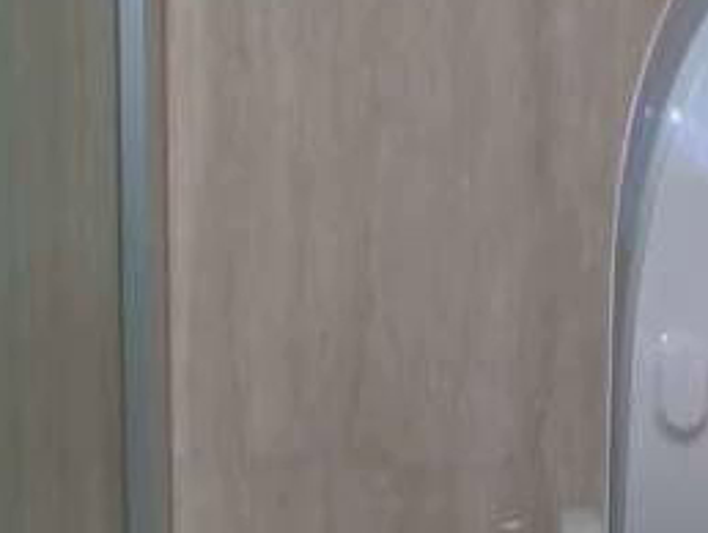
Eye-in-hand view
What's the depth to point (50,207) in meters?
0.850 meters
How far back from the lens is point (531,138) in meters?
0.834 meters
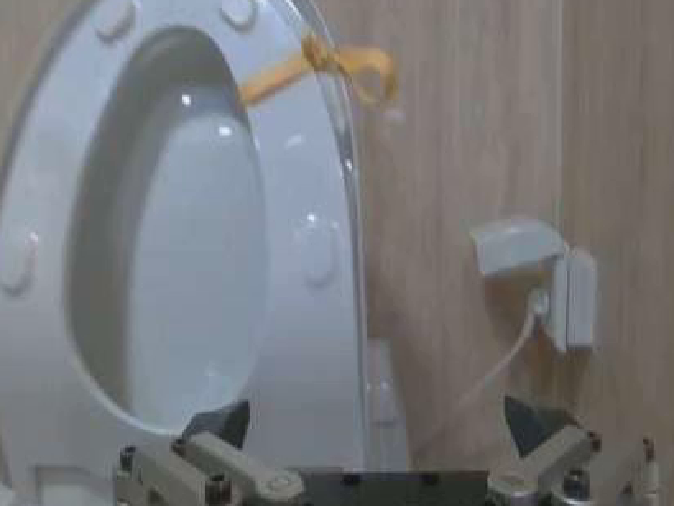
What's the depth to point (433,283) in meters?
0.789 meters
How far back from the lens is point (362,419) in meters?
0.447 meters
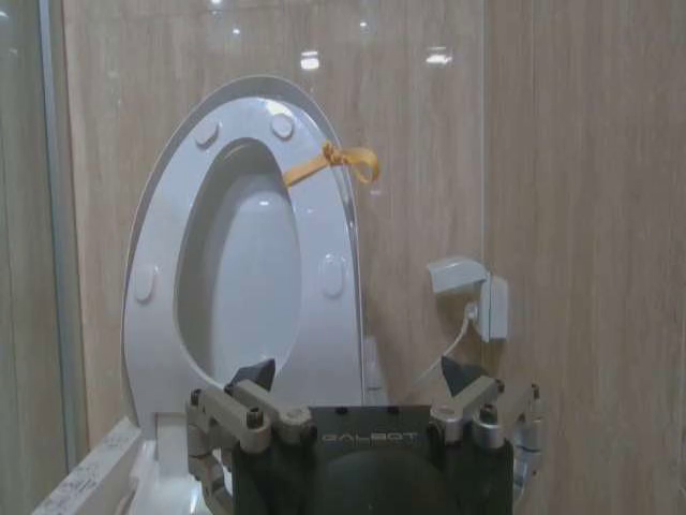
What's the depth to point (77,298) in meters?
0.884 meters
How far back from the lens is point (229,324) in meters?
0.560 meters
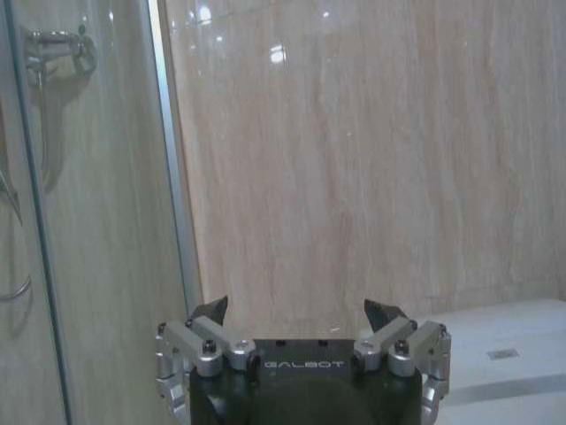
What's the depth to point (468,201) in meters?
0.674 meters
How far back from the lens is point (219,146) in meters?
0.723 meters
